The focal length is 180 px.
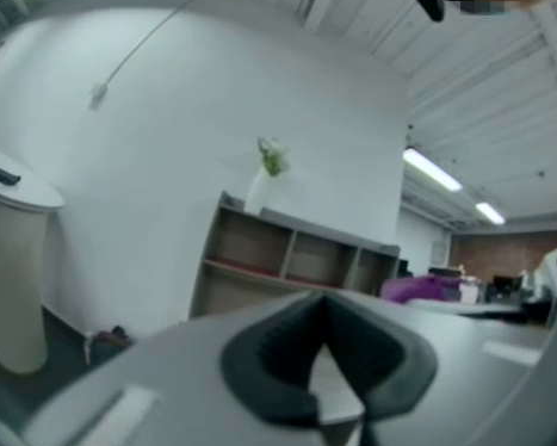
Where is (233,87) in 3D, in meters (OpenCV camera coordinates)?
(-0.273, -0.699, 0.809)

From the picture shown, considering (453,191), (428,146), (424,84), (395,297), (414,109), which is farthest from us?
(453,191)

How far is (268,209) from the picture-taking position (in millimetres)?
811

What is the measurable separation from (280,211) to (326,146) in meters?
0.436

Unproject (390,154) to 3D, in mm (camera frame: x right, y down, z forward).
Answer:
(716, -444, 957)

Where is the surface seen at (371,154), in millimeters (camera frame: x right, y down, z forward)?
(552, -415, 932)

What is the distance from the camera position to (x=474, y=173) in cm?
173.6

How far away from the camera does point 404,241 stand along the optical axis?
3766 millimetres

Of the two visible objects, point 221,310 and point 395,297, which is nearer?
point 395,297

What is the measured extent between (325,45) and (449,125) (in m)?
1.691

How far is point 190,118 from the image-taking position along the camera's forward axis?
0.778 m

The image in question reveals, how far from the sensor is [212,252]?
78.4 cm

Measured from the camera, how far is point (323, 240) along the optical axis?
0.864 meters

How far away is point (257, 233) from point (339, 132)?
710 mm

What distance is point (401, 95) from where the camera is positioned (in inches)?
39.75

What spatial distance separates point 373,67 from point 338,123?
0.764 meters

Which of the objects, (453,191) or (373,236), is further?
(453,191)

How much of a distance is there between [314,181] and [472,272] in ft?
19.544

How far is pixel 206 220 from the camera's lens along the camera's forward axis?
78.9 cm

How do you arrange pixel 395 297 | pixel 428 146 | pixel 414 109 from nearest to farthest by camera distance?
pixel 395 297
pixel 414 109
pixel 428 146

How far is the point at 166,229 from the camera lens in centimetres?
76.2

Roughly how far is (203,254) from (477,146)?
2996mm

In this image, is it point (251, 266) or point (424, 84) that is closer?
point (251, 266)
